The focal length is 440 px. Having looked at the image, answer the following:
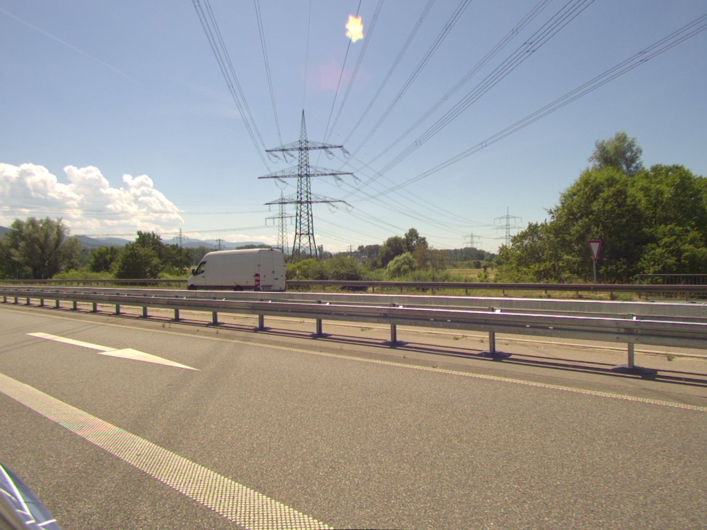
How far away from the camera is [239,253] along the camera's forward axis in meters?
22.7

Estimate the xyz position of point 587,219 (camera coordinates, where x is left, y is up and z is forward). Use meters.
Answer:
(-18.04, 3.41, 33.67)

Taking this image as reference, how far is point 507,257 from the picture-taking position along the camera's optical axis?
43.8 m

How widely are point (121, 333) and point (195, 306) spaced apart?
1963 mm

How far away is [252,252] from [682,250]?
96.9ft

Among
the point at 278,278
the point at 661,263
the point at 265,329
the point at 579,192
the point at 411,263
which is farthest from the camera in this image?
the point at 411,263

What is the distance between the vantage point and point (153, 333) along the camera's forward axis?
1071 cm

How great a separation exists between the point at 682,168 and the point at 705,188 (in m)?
2.34

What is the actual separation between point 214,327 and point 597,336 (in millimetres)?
8893

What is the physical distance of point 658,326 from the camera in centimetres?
558

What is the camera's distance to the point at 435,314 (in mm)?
7601

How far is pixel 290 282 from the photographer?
66.5ft

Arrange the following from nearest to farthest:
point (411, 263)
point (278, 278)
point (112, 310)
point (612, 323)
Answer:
point (612, 323)
point (112, 310)
point (278, 278)
point (411, 263)

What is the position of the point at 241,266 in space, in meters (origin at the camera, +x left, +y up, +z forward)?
(5.65, -0.09, 22.40)

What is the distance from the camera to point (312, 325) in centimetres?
1134

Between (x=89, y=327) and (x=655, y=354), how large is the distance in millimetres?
13345

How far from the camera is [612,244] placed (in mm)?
32963

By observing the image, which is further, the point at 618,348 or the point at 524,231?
the point at 524,231

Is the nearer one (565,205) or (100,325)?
(100,325)

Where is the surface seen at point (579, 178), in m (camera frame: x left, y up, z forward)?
(-19.25, 7.12, 37.07)

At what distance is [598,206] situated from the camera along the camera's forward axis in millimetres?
33903

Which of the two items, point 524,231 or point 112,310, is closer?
point 112,310

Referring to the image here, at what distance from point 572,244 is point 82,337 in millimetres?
35396
